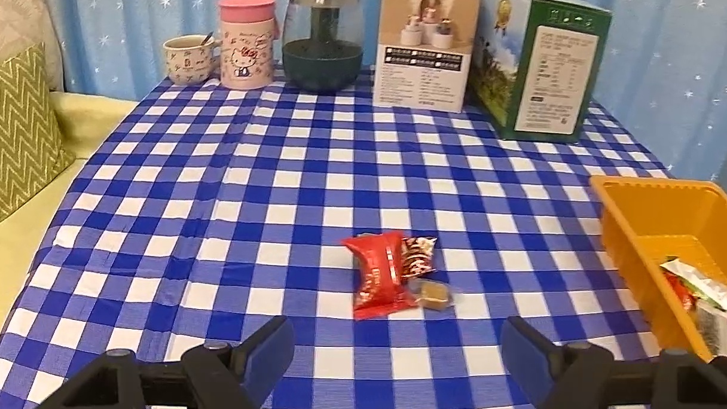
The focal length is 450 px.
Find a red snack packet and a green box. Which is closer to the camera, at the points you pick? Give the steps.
Red snack packet: at (379, 296), depth ~ 35.0 cm
Green box: at (538, 43), depth ~ 52.2 cm
Depths: 35.0 < 52.2
Closer to the camera: red snack packet
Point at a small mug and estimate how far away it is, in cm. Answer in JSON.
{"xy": [189, 61], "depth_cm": 62.3}
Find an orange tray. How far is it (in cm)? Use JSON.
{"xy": [651, 221], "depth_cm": 46.1}
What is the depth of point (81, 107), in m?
0.969
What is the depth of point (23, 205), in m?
0.844
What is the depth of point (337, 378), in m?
0.301
